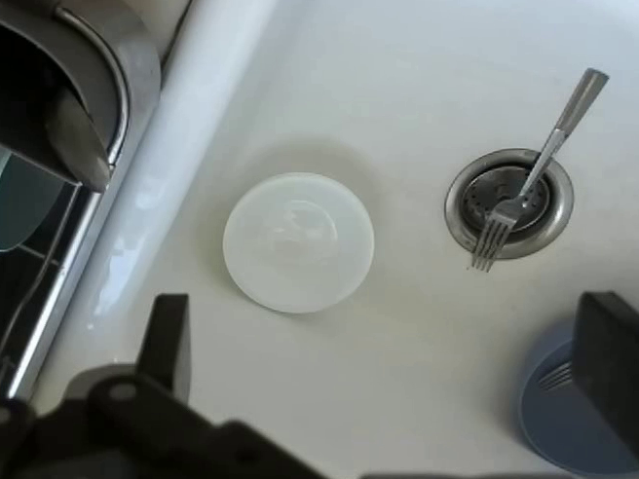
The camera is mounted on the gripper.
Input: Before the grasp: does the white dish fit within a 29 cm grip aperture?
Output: Yes.
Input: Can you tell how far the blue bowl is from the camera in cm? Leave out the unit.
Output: 68.8
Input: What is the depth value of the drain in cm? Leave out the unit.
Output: 65.8
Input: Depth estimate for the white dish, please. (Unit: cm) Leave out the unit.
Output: 65.5
